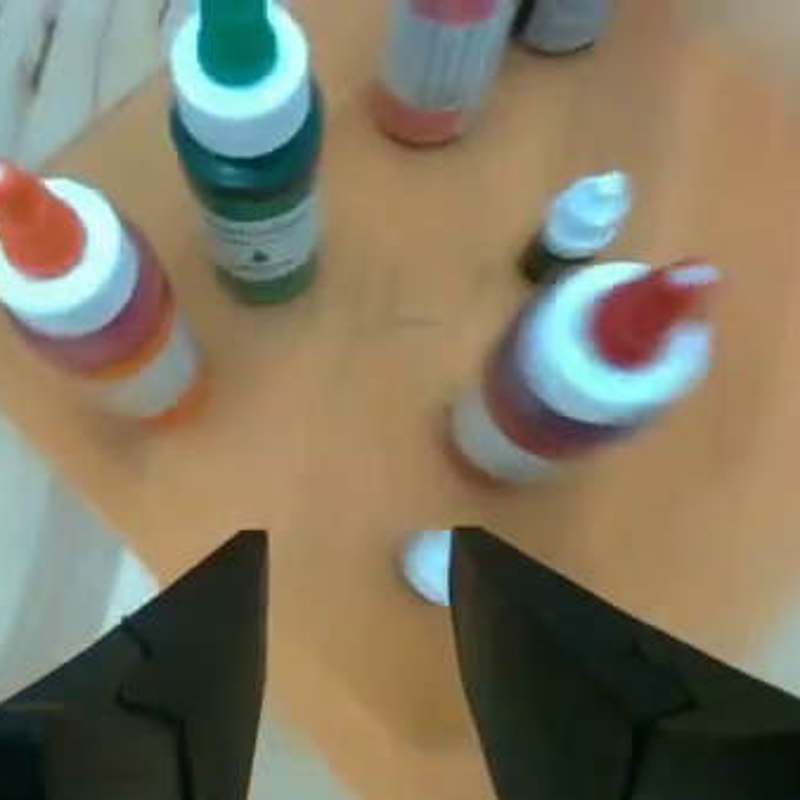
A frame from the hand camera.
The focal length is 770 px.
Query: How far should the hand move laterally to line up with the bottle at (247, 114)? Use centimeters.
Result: Left: 2.0 centimeters.
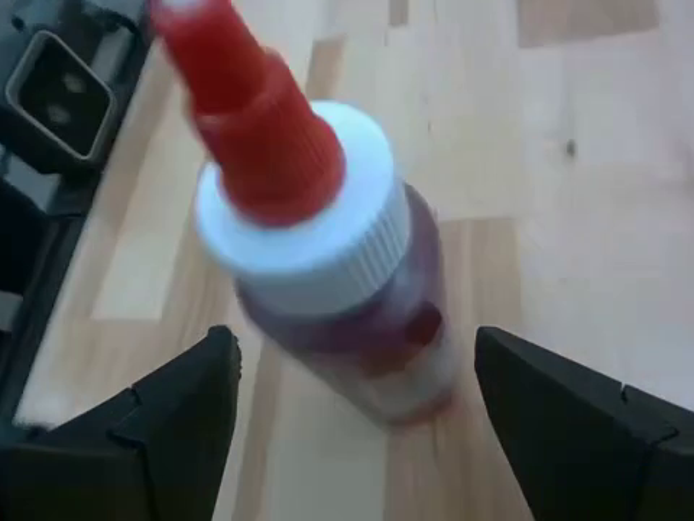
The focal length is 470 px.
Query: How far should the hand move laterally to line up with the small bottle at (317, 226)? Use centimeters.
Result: Left: 1.0 centimeters.
